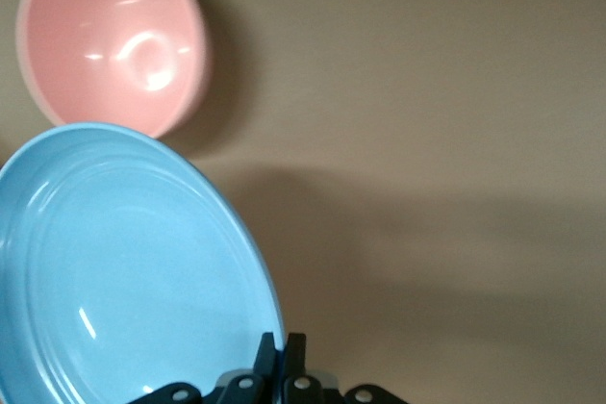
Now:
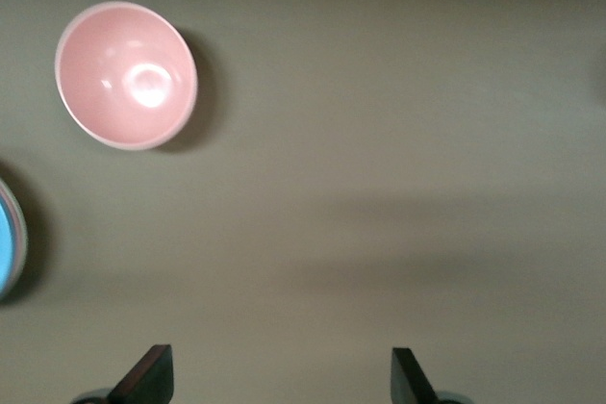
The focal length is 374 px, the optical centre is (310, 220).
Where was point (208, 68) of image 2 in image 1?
[228, 40]
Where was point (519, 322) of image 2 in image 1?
out of view
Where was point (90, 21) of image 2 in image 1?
out of view
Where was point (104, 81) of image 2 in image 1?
[89, 52]
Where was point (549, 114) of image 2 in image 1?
out of view
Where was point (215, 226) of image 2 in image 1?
hidden
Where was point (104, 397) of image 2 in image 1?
on the gripper
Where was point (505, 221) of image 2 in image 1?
out of view
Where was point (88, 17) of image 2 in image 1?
out of view
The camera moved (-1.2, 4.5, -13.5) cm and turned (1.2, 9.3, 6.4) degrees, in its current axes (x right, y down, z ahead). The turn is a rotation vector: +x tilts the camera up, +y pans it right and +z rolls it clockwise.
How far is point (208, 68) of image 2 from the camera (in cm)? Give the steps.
Match in image 1: (228, 40)
Lens distortion: small
With the camera's turn undone = (228, 40) rotated by (-1.2, -9.3, -6.4) degrees = (142, 54)
Disparity in x = 142 - 208 = -66 px
Pixels from centre = 142 - 310 = -168 px
Depth = (focal length * move right - pixels from centre * move ahead) / disparity = (374 * (-1.2) - (-168) * (-13.5)) / (-66) = (-448.8 - 2268) / (-66) = -2716.8 / (-66) = 41.2 cm
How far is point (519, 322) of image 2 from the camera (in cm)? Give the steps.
Match in image 1: out of view, so can't triangulate
Depth by eye ~ 48.1 cm
